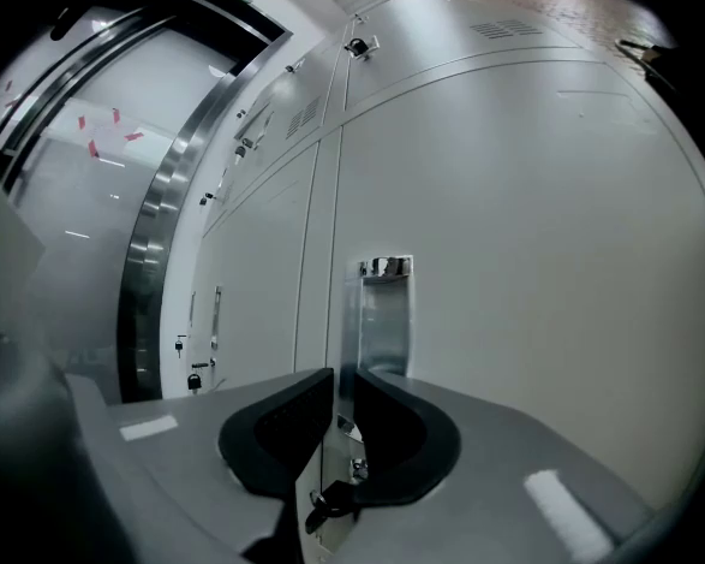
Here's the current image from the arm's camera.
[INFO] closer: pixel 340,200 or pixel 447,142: pixel 447,142
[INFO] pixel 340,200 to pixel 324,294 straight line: 3 in
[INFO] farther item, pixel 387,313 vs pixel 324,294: pixel 324,294
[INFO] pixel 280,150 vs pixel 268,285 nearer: pixel 268,285
